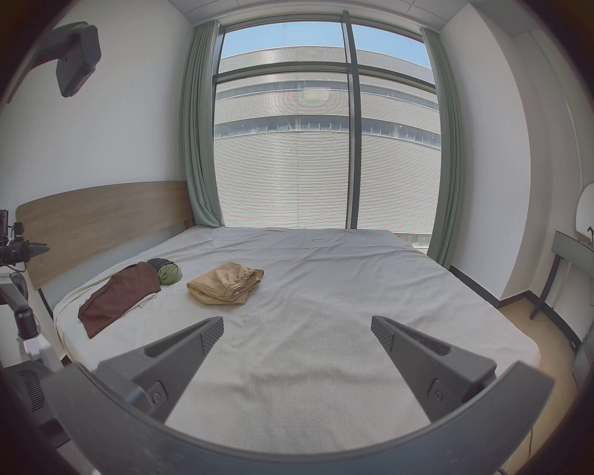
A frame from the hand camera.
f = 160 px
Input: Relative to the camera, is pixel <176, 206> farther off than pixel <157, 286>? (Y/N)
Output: Y
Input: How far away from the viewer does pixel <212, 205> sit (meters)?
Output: Depth: 1.45 m.
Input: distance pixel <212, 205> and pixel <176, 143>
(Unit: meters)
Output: About 0.75 m, straight-line.
